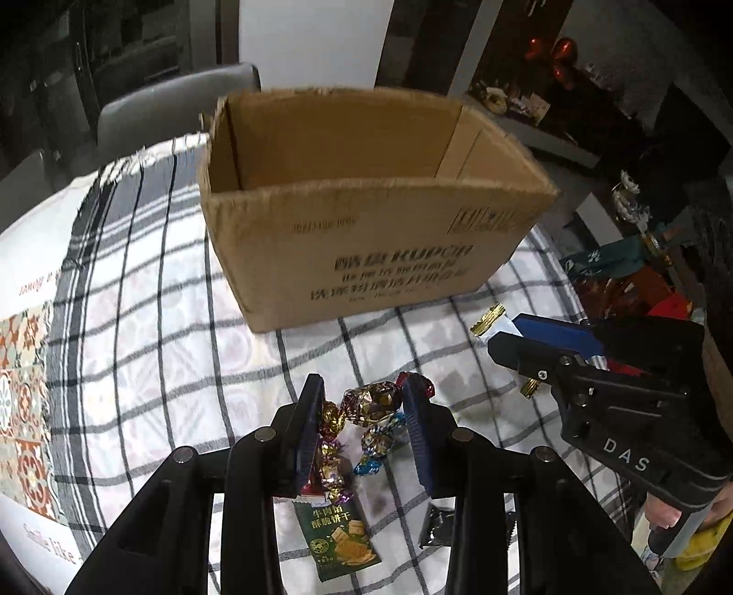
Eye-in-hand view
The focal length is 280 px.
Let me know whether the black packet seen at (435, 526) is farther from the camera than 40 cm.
no
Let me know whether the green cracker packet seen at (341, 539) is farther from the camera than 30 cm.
no
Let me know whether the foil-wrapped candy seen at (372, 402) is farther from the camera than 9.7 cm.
yes
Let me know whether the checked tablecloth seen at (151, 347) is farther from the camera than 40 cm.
no
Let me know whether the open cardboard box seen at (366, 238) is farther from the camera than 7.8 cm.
yes
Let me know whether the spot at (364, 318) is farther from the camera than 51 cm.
no
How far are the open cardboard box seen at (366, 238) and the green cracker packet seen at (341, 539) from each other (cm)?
Roughly 21.6 cm in a straight line.
